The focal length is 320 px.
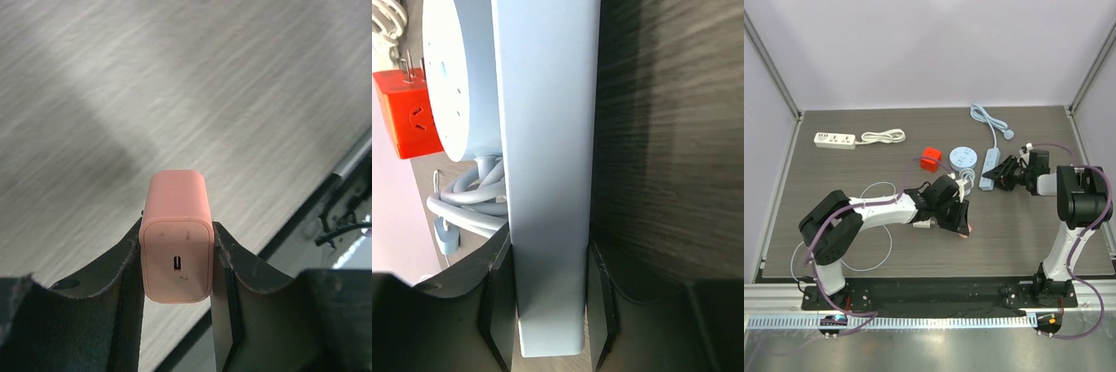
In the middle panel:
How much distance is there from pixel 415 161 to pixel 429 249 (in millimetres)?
288

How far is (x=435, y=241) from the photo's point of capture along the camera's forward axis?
2.539ft

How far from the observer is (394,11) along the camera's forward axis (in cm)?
36.3

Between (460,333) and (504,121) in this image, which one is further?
(504,121)

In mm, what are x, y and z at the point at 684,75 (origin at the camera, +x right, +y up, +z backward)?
(36, 31, -90)

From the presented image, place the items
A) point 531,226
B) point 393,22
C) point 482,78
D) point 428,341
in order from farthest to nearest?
point 393,22, point 482,78, point 531,226, point 428,341

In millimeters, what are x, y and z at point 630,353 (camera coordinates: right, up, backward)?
(14, -34, -64)

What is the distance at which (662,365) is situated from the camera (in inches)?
1.99

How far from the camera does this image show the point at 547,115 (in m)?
0.09

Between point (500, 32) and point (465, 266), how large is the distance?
0.06 m

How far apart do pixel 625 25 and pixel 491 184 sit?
0.344 feet

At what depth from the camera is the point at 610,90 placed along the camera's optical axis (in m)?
0.12

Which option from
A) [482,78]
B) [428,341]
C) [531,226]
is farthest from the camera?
[482,78]

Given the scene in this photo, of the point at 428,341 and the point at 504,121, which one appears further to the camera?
the point at 504,121

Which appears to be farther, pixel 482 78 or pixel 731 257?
pixel 482 78

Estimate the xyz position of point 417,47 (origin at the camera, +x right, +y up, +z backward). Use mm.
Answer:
(-161, 159, -369)

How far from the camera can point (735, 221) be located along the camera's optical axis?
8.8 centimetres

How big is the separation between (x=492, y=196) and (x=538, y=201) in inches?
2.94

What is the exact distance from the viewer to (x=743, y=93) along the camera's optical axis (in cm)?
7.8

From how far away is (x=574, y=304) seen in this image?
0.12m

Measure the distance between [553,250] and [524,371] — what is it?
298 mm

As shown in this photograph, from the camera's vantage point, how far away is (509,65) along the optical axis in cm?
8.8

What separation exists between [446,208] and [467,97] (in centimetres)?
6.0
